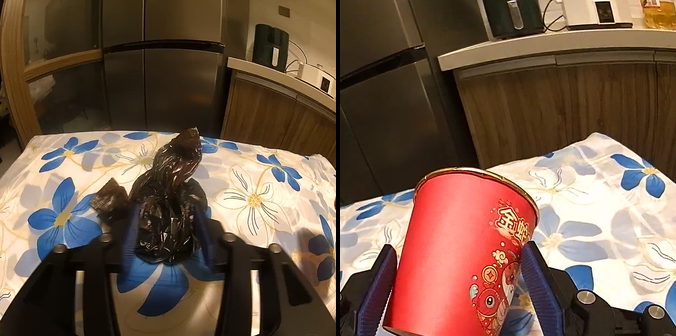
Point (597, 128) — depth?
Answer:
Around 0.738 m.
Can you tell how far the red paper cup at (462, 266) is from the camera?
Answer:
Around 0.094 m.
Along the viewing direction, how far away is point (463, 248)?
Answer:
Around 0.099 m.
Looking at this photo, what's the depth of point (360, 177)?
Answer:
Around 0.910 m.
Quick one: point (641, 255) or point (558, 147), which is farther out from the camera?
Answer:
Point (558, 147).
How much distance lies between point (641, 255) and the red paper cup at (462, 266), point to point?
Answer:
Around 0.176 m.
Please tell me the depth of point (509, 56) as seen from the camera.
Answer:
Around 0.672 m.
